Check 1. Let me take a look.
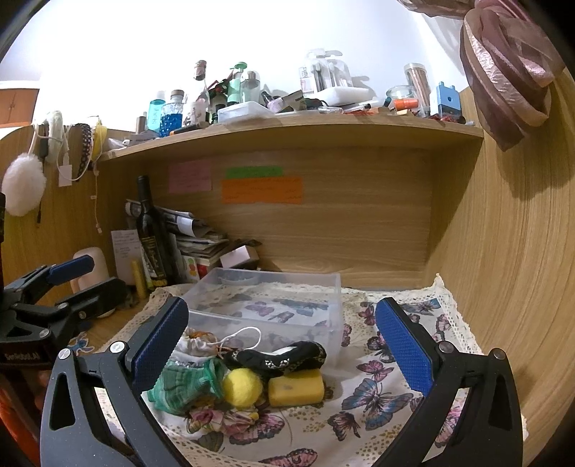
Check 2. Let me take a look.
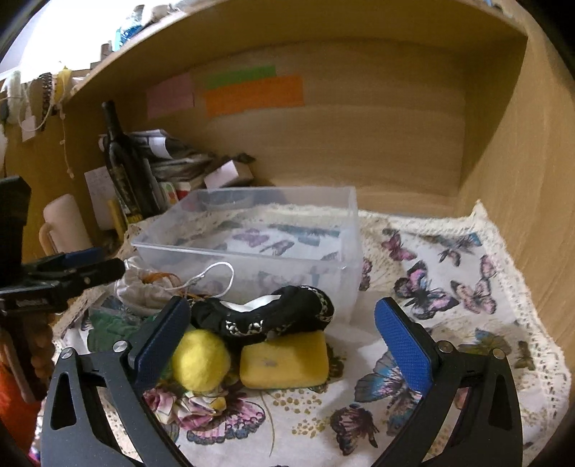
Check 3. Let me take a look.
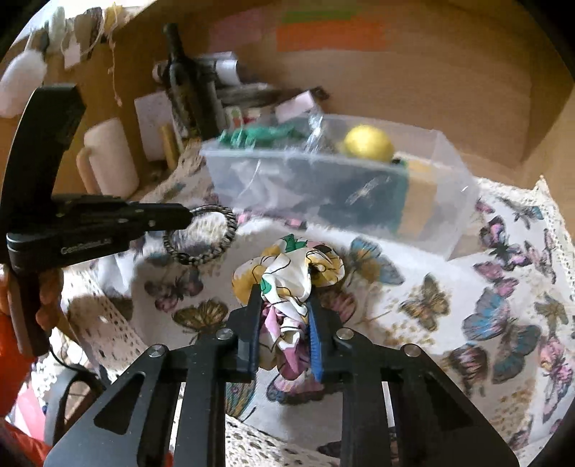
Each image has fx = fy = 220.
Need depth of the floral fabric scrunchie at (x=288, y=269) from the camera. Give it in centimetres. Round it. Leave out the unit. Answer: 11
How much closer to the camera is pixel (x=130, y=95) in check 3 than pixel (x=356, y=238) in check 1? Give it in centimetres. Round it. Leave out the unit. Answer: 20
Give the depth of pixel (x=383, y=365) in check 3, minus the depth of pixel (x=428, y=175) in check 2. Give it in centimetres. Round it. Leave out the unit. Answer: -27
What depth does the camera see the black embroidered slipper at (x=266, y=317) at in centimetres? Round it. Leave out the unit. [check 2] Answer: 12
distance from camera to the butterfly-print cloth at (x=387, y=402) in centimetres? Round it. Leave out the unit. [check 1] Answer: 18
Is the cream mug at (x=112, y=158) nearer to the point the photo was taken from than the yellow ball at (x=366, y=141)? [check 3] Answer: nope
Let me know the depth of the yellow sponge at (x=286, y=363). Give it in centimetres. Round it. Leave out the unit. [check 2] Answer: 14
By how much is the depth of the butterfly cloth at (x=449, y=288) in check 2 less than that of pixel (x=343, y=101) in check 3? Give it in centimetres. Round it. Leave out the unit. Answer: 14
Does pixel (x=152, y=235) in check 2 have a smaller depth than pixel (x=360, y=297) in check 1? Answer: yep
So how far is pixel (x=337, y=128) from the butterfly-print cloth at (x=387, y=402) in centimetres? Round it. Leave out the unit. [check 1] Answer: 35
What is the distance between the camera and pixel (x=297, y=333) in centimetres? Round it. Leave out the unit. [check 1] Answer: 26
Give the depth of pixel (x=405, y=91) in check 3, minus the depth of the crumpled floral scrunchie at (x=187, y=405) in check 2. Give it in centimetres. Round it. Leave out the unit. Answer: 16
